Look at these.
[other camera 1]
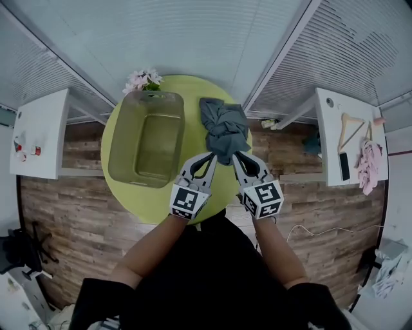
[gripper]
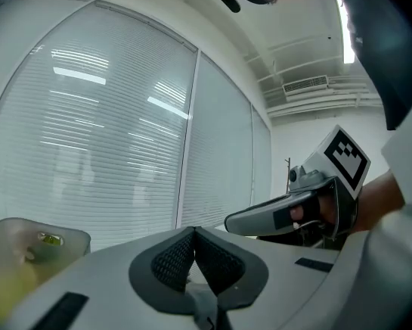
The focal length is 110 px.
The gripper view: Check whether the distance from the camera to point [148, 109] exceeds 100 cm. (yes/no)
no
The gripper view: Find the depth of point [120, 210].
42.7 cm
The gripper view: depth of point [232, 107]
113.2 cm
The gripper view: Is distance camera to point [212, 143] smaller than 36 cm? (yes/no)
no
